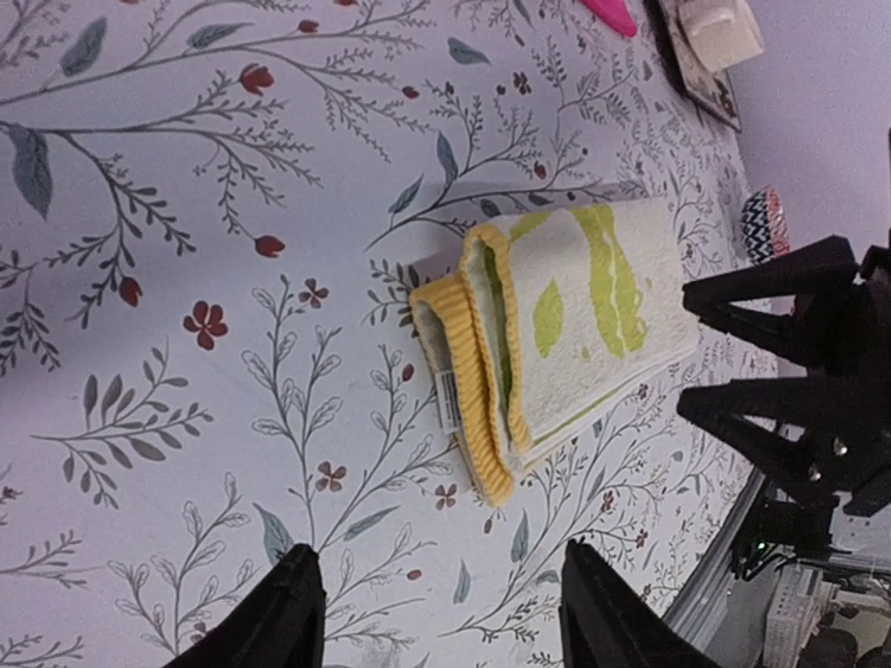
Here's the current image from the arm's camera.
[request] Does the towel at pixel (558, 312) lie closer than 8.6 centimetres to the tips of the claw? (Y/N)
[reply] N
